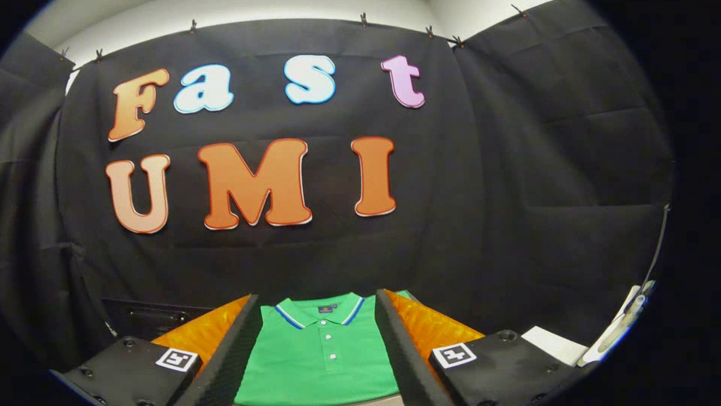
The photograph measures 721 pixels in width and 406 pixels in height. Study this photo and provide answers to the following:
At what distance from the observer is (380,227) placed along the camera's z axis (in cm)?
91.8

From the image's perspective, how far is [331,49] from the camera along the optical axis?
0.855 meters

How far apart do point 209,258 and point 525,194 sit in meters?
1.362

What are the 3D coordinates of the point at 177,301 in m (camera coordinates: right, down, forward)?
(-0.699, 0.474, 0.679)

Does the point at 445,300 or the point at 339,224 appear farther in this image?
the point at 445,300

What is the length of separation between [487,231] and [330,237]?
30.60 inches

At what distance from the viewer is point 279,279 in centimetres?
80.7

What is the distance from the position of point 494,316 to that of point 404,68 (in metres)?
1.511

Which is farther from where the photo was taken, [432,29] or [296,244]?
[432,29]

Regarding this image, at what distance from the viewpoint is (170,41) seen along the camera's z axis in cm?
57.9

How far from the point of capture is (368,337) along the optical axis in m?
0.367

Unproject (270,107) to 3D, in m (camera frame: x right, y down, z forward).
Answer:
(-0.316, -0.402, 0.777)

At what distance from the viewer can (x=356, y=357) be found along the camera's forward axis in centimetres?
31.6

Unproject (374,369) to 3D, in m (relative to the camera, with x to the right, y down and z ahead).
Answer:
(0.037, 0.296, 0.288)

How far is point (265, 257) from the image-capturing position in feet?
2.585

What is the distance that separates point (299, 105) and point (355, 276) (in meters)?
0.772

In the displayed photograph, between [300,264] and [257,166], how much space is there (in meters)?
0.426

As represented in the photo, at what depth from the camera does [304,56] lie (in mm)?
819

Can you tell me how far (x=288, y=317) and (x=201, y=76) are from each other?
99.8cm

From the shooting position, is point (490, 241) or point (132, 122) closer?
point (132, 122)

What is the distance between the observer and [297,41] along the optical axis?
0.800 m
